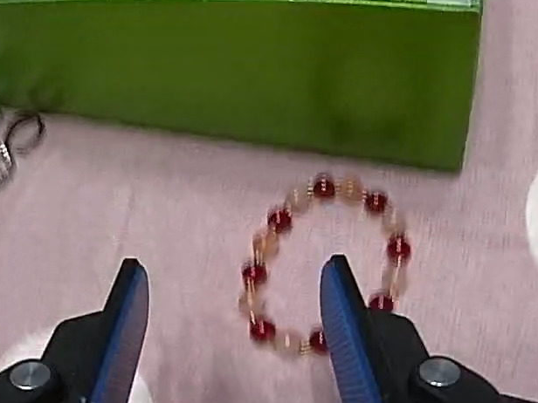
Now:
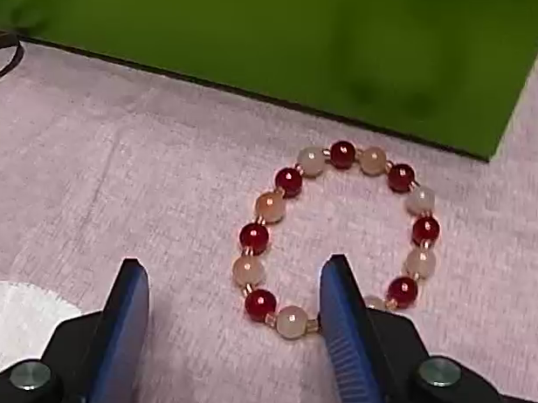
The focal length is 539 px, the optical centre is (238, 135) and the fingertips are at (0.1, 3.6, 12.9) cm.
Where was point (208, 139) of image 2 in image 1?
[211, 188]
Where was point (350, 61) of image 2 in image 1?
[326, 102]
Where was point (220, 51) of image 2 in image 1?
[211, 109]
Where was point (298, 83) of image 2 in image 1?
[284, 126]
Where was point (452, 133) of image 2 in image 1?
[422, 154]
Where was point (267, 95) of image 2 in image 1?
[260, 140]
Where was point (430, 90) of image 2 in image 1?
[396, 119]
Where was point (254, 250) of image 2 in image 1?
[255, 282]
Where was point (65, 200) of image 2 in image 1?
[94, 256]
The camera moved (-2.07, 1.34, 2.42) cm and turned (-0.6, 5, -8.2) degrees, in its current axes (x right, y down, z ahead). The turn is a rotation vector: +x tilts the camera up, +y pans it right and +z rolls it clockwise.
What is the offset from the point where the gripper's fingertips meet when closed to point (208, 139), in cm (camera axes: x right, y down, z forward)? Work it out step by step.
Match in image 1: (211, 188)
Lens distortion: small
Corrected for the turn = (211, 188) rotated by (0.6, -5, 8.2) degrees = (157, 175)
Disparity in x = 157 - 208 = -51 px
Pixels from centre = 157 - 238 = -81 px
Depth = (focal length * move right - pixels from centre * move ahead) / disparity = (539 * (-2.07) - (-81) * 2.42) / (-51) = (-1115.73 - (-196.02)) / (-51) = -919.71 / (-51) = 18.0 cm
Right of the camera = (x - centre x) * depth / focal length = (208 - 238) * 18.0 / 539 = -1.0 cm
Down from the camera = (y - centre y) * depth / focal length = (139 - 135) * 18.0 / 539 = 0.1 cm
From the fingertips = (right, down, depth) - fingertips = (-1.0, 0.1, 18.0) - (0.1, 3.6, 12.9) = (-1.1, -3.5, 5.1) cm
Would the fingertips close on that exact spot? no
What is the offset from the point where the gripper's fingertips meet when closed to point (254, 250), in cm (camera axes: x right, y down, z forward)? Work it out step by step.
Match in image 1: (255, 282)
Lens distortion: small
Corrected for the turn = (255, 282) rotated by (0.6, -5, 8.2) degrees = (187, 274)
Disparity in x = 187 - 254 = -67 px
Pixels from centre = 187 - 238 = -51 px
Depth = (focal length * move right - pixels from centre * move ahead) / disparity = (539 * (-2.07) - (-51) * 2.42) / (-67) = (-1115.73 - (-123.42)) / (-67) = -992.31 / (-67) = 14.8 cm
Right of the camera = (x - centre x) * depth / focal length = (254 - 238) * 14.8 / 539 = 0.4 cm
Down from the camera = (y - centre y) * depth / focal length = (250 - 135) * 14.8 / 539 = 3.2 cm
From the fingertips = (right, down, depth) - fingertips = (0.4, 3.2, 14.8) - (0.1, 3.6, 12.9) = (0.3, -0.4, 1.9) cm
Would the fingertips close on that exact spot? no
